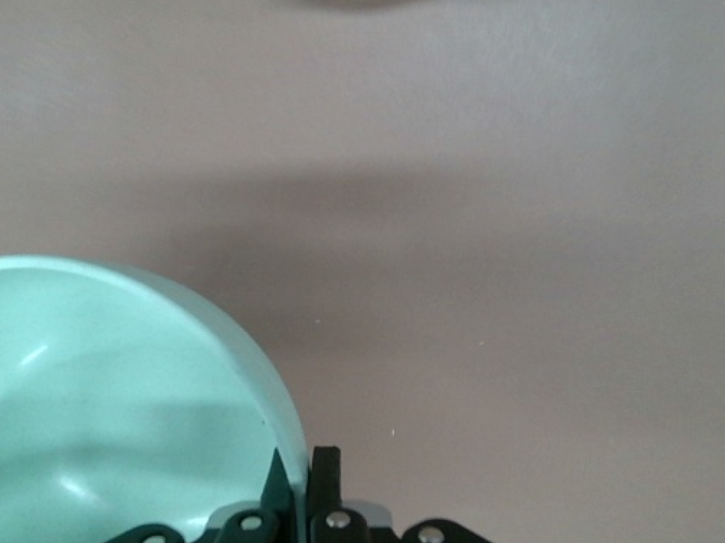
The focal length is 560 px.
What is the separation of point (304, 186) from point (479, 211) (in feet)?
0.361

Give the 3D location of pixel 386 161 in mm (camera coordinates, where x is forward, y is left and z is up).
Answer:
(341, -14, 67)

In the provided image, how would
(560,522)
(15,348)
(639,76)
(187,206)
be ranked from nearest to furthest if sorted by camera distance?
(15,348)
(639,76)
(187,206)
(560,522)

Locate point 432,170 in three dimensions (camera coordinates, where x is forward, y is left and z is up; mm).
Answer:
(339, -42, 61)

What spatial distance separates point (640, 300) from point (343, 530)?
29.1 centimetres

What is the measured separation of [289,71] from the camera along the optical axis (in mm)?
334

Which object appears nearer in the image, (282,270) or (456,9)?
(456,9)

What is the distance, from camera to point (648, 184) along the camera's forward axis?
0.326 metres

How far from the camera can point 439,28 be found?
1.043ft

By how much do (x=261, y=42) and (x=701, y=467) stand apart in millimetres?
390

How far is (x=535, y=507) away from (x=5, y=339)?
0.353 meters

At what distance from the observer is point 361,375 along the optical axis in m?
0.380

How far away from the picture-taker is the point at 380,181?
34.5 centimetres

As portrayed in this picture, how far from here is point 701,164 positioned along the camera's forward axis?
319mm

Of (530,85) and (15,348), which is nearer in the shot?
(15,348)

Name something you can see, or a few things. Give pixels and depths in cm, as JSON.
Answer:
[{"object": "green bowl", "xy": [68, 415], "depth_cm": 18.2}]

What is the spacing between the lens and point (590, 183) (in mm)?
330

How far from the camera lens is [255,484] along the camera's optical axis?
0.599ft
